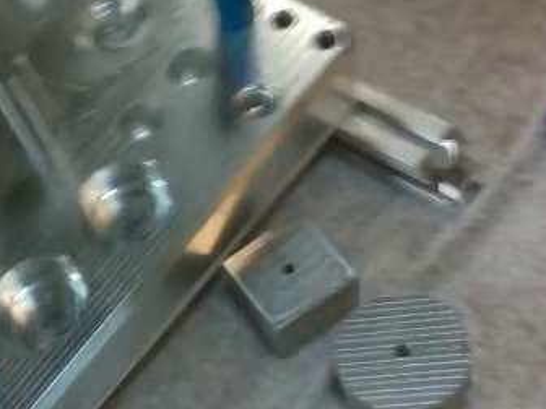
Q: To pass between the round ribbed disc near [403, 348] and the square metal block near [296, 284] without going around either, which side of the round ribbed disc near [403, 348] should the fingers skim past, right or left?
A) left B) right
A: A)
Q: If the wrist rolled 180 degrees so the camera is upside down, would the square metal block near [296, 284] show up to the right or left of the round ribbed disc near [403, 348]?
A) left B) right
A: B)
